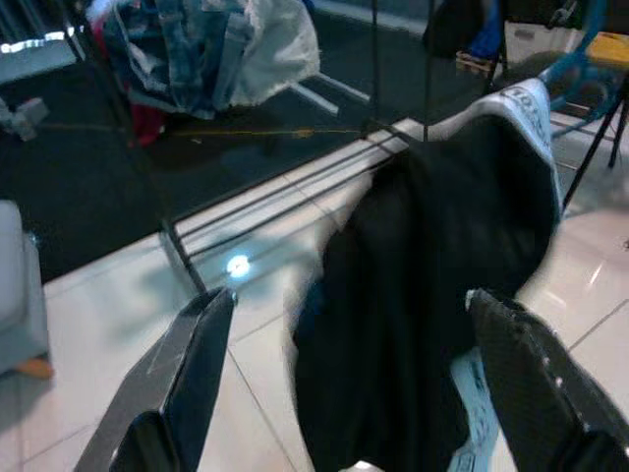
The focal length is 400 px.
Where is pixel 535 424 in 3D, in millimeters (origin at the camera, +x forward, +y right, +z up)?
(76, 43, -37)

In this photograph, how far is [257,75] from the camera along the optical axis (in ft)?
3.255

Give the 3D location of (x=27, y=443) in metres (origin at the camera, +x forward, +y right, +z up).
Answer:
(0.924, -0.678, -0.490)

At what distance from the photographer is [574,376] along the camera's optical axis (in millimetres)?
72

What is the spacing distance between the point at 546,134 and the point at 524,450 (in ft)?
0.568

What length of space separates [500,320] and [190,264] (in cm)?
111.3

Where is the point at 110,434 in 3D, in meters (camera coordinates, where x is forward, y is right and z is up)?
(0.063, -0.033, -0.032)

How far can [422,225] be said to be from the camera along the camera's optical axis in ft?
0.547

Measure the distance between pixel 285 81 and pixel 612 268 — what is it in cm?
111.8

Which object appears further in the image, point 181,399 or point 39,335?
point 39,335

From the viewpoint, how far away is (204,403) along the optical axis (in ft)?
0.272

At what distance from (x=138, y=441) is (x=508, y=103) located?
0.208 meters

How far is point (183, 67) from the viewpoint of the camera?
843 mm

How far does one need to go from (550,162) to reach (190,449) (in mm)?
203

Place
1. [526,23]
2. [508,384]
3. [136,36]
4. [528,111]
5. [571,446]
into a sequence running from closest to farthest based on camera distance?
[571,446] < [508,384] < [528,111] < [136,36] < [526,23]

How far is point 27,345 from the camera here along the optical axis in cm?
90.8

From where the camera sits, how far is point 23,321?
0.903 metres

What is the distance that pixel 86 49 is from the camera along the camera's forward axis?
789 mm

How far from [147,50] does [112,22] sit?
0.269 ft

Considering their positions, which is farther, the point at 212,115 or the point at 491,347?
the point at 212,115

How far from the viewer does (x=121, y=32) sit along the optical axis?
83.1cm

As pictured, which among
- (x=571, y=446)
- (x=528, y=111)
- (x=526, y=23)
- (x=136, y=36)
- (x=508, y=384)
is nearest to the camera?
(x=571, y=446)

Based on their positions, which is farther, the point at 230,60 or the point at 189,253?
the point at 189,253
